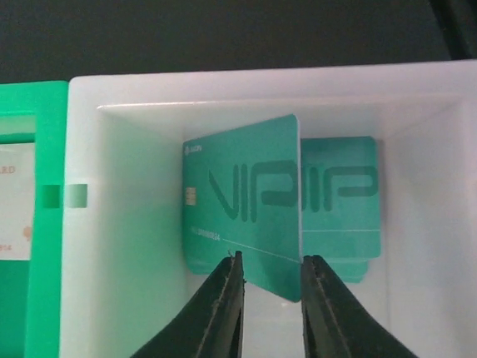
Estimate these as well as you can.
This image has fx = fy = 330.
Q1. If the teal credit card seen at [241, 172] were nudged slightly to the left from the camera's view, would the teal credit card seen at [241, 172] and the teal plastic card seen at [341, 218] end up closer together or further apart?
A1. further apart

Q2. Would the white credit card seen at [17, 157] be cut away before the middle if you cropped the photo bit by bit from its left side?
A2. yes

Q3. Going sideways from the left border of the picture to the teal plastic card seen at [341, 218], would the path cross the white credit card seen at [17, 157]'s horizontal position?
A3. yes

